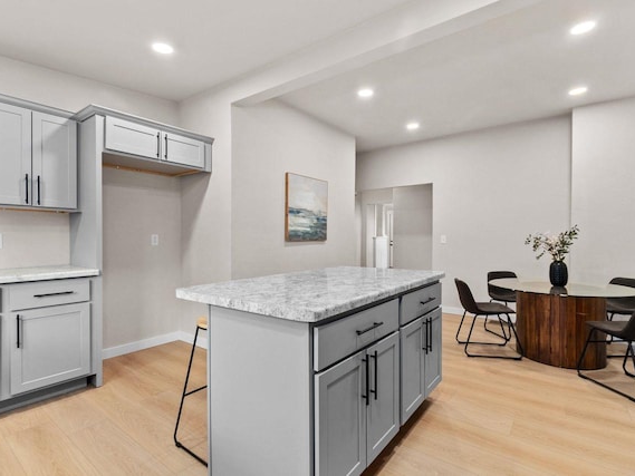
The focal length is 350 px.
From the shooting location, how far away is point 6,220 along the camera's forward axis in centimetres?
292

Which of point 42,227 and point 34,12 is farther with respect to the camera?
point 42,227

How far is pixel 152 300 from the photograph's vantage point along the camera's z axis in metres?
3.88

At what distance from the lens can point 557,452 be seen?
78.3 inches

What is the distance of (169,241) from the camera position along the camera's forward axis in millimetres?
3989

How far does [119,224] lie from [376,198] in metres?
5.75

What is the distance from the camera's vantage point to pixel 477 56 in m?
3.04

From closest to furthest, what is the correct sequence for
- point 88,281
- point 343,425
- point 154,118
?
1. point 343,425
2. point 88,281
3. point 154,118

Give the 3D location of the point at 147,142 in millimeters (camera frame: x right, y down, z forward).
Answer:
(-1555, -880, 3219)

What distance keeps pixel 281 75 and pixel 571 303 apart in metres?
3.33

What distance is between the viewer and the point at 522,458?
6.35ft

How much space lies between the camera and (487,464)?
1.88 meters

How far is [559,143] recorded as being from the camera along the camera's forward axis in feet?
15.0

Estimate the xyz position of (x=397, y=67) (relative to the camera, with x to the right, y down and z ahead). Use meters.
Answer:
(0.74, -1.58, 3.23)

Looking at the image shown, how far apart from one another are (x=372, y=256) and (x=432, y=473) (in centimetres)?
658

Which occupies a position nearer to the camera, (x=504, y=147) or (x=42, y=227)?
(x=42, y=227)

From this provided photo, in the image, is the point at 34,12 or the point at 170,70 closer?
the point at 34,12

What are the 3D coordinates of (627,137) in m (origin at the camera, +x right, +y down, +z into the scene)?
(3.44, -1.11, 3.89)

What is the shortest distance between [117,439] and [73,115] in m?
2.54

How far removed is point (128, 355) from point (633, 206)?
18.5 ft

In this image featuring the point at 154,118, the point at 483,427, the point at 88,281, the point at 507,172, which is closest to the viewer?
the point at 483,427

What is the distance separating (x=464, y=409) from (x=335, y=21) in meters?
2.93

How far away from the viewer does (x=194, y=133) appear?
3676 mm
